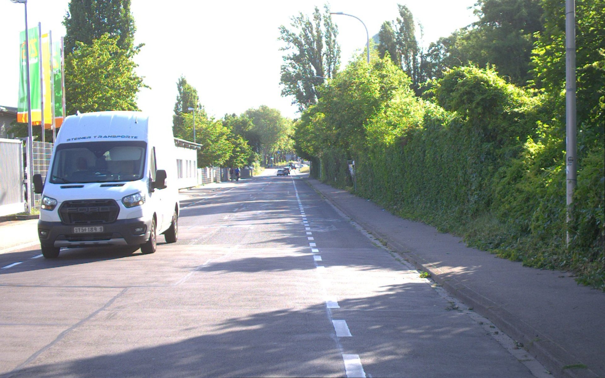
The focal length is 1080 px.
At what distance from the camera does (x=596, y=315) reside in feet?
34.0

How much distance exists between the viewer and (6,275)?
57.2 ft

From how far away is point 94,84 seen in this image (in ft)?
157

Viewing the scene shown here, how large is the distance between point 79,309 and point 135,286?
241cm

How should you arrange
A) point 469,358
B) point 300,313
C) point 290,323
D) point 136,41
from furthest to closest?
point 136,41 > point 300,313 > point 290,323 > point 469,358

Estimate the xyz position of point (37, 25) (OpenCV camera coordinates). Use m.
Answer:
(-9.29, -5.61, 38.07)

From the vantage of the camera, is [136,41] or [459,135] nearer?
[459,135]

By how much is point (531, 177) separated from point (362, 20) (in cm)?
3146

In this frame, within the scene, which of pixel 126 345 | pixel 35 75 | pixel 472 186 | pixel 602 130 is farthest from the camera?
pixel 35 75

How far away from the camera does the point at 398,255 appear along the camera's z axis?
2002cm

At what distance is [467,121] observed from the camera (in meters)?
25.3

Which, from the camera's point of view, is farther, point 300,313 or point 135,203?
point 135,203

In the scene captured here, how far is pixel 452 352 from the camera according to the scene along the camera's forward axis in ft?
30.2

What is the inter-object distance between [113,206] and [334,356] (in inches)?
428

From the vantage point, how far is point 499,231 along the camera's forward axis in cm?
1957

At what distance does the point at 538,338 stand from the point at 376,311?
2.67 metres

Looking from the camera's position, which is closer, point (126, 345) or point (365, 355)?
point (365, 355)

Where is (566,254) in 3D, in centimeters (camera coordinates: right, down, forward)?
(378, 98, 1535)

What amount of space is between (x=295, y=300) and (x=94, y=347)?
3.70 metres

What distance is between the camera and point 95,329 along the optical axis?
10.9 meters

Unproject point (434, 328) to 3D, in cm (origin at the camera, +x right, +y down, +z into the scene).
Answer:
(131, 139, 1056)

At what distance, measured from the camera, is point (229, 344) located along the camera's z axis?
31.7 ft

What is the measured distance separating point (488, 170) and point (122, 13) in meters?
36.8
